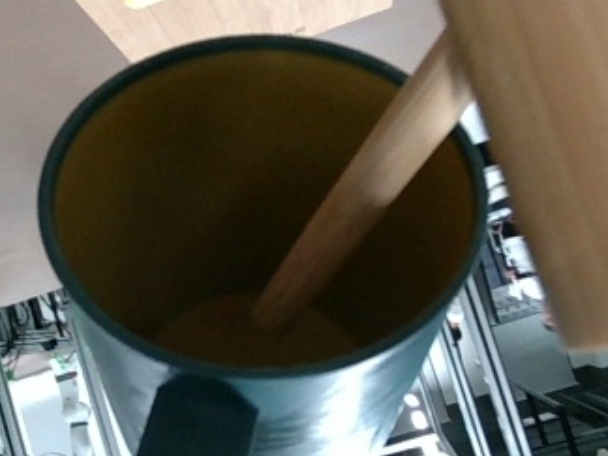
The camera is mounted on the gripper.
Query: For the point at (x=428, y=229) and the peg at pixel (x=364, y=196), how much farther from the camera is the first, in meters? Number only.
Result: 0.039
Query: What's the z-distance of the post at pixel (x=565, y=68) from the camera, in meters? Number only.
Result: 0.086
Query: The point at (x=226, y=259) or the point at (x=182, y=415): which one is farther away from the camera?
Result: point at (x=226, y=259)
